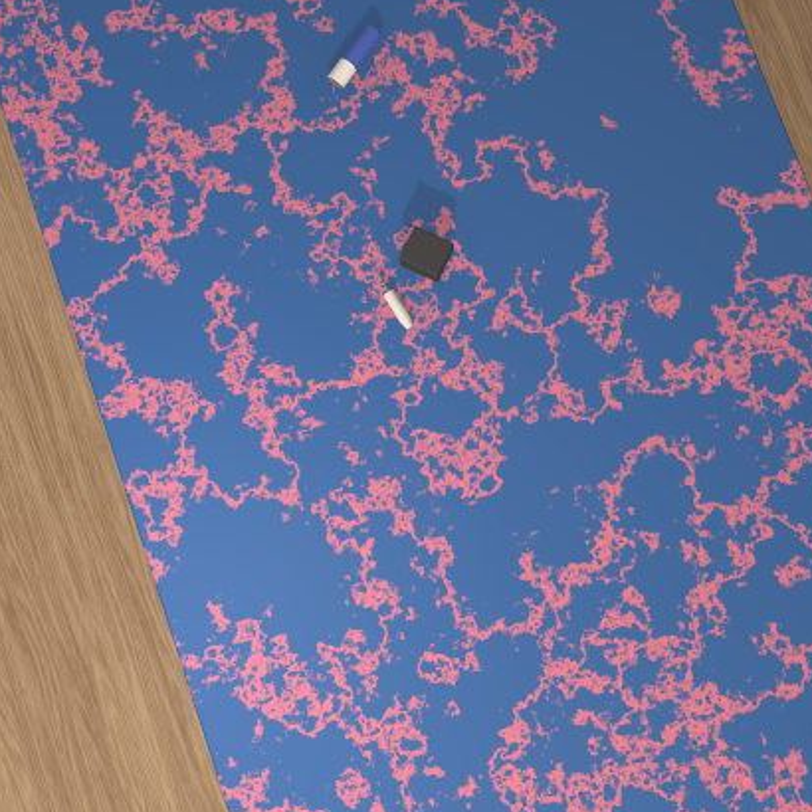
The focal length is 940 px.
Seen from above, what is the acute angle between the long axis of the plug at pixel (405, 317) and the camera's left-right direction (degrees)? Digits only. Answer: 58
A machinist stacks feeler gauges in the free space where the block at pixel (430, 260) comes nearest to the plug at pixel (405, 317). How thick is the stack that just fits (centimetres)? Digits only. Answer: 1.6
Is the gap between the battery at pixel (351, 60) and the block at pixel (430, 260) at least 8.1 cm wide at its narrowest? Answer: Yes.
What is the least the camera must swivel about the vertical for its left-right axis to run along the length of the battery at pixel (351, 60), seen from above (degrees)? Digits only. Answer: 55
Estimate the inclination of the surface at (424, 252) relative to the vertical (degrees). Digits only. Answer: 90
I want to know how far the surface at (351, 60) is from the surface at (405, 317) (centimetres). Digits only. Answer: 19.8
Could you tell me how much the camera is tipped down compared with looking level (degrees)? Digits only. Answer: 87
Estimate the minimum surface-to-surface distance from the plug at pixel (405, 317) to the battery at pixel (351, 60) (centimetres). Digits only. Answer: 14.6
